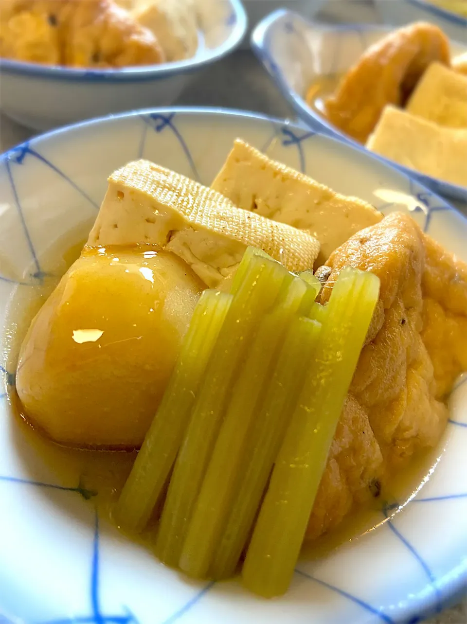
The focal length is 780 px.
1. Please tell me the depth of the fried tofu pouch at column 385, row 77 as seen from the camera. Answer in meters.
Roughly 0.240 m from the viewpoint.
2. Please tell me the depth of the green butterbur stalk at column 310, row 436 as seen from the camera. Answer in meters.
Roughly 0.129 m from the viewpoint.
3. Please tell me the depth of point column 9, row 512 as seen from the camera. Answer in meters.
Roughly 0.125 m from the viewpoint.
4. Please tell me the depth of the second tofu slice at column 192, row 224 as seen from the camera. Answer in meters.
Roughly 0.152 m from the viewpoint.
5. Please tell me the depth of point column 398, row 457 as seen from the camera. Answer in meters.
Roughly 0.150 m from the viewpoint.
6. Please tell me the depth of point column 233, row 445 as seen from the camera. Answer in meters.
Roughly 0.130 m from the viewpoint.
